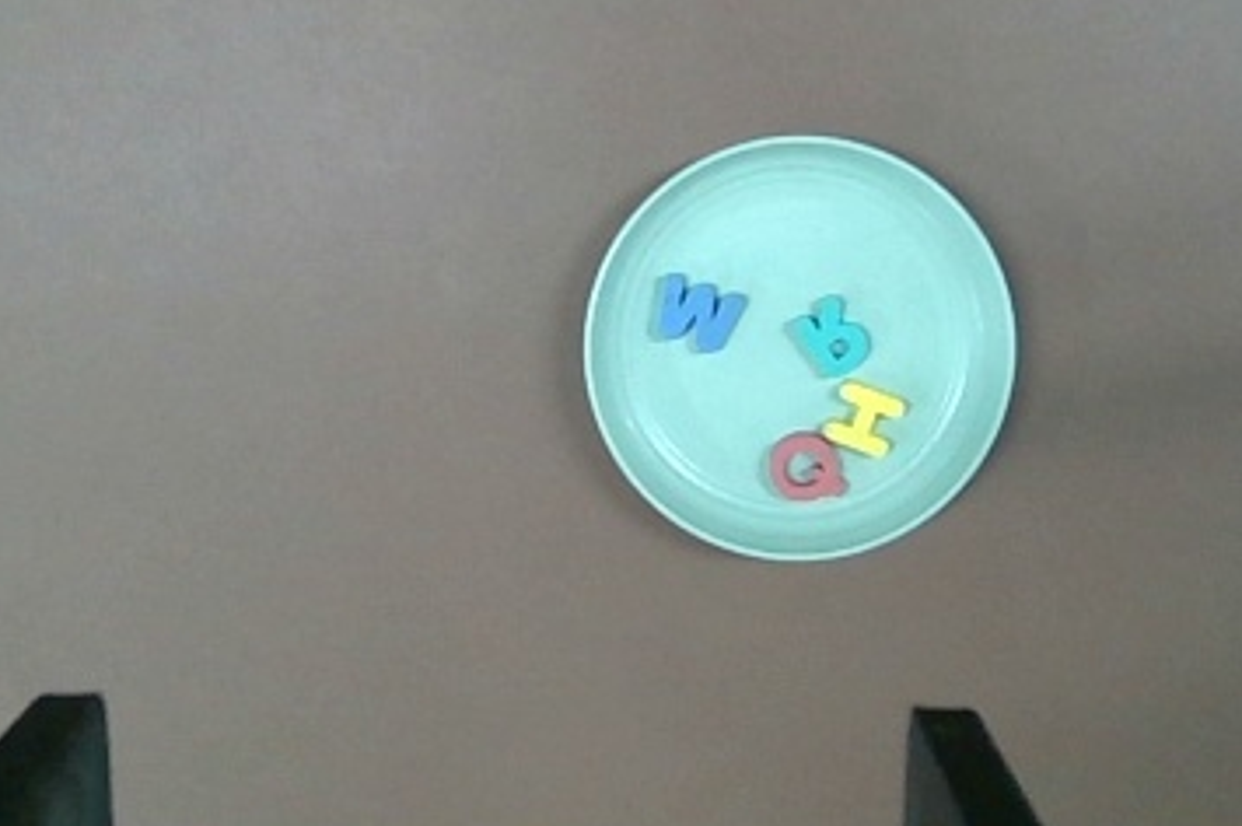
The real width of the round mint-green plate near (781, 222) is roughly 20 cm.
